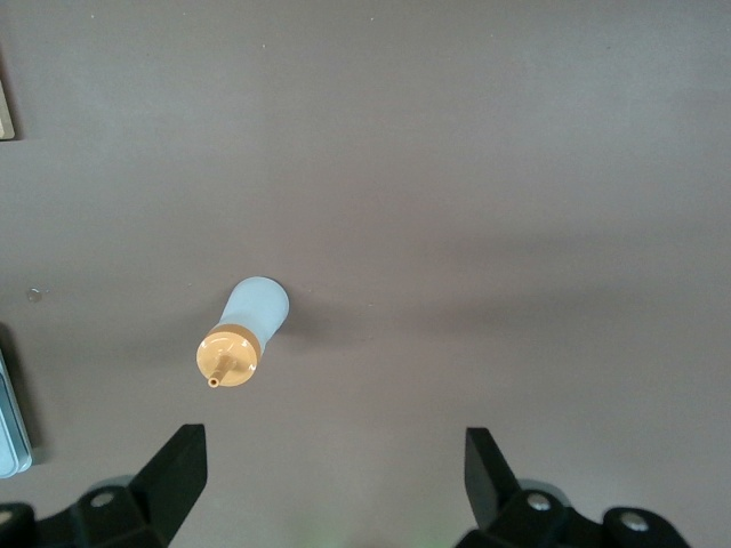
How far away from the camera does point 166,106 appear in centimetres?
47.7

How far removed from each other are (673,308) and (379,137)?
435 mm

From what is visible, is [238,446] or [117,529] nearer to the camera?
[117,529]

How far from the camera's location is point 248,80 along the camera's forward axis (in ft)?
1.55

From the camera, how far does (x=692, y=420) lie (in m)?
0.61

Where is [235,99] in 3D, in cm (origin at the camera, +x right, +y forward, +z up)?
(-14.4, 47.9, 19.2)

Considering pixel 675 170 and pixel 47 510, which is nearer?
pixel 675 170

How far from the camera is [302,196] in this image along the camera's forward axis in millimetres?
508

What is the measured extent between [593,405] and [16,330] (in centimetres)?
74.7

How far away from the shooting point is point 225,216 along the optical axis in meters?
0.51

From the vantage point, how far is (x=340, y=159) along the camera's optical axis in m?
0.50

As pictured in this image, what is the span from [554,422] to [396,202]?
37.2 cm

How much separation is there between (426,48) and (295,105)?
0.15 metres

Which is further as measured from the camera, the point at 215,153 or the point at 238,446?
the point at 238,446

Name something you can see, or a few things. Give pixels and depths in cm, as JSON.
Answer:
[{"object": "bottle", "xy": [246, 332], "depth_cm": 39.2}]

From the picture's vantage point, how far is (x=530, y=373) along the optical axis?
58.0cm

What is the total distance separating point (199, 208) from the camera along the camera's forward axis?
50.7 cm

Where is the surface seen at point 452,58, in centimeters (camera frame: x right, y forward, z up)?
(9.2, 47.7, 23.6)
